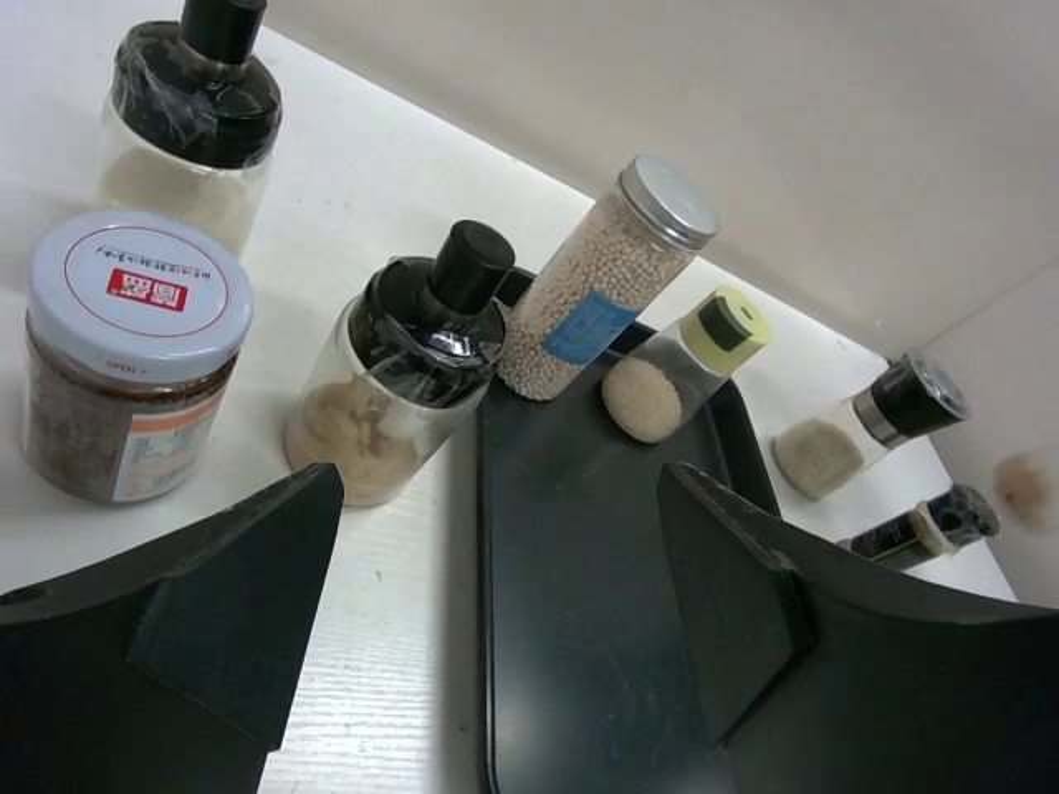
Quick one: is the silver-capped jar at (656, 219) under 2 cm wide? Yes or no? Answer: No.
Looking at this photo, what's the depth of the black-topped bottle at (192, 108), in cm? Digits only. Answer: 23
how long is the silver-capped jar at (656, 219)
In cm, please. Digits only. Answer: 16
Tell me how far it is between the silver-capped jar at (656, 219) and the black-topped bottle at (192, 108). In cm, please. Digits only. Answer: 20
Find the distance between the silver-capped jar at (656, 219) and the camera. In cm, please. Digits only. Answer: 31
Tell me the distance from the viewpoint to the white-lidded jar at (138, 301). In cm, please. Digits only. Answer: 19
